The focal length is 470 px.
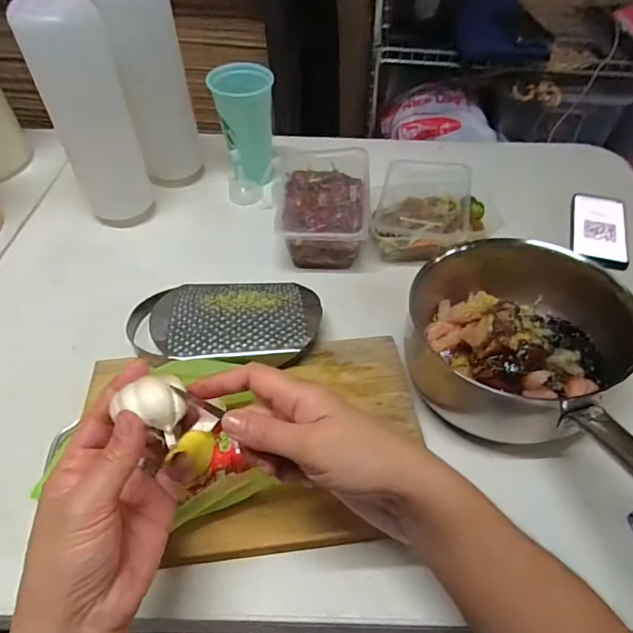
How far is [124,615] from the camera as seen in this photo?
0.254 m

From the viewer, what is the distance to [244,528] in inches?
14.92

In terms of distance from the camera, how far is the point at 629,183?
2.252ft

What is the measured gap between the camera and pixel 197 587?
1.169 feet

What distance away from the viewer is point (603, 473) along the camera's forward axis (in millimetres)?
402

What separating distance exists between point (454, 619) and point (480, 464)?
0.152 meters

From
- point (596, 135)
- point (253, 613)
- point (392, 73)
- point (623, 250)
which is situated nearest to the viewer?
point (253, 613)

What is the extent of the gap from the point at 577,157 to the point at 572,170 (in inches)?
0.95

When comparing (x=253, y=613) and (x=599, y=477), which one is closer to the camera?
(x=253, y=613)

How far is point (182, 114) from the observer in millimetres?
694

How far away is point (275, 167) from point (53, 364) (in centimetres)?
39.2

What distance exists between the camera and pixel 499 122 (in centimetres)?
106.8

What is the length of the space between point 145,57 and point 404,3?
499 mm

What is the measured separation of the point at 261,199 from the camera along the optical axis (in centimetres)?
72.4

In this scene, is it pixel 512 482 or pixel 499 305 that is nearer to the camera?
pixel 512 482

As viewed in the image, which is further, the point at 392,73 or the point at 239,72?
the point at 392,73

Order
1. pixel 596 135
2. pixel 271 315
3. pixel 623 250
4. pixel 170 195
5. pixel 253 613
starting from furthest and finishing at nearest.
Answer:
pixel 596 135, pixel 170 195, pixel 623 250, pixel 271 315, pixel 253 613

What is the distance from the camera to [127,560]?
0.262 m

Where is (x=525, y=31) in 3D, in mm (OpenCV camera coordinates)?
(391, -519, 918)

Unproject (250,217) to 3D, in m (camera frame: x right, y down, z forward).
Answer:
(-0.092, -0.138, 0.710)

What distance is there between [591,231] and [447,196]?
8.23 inches

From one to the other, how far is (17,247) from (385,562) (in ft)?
1.959

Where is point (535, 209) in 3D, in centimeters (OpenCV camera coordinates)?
(32.5, -15.4, 70.0)
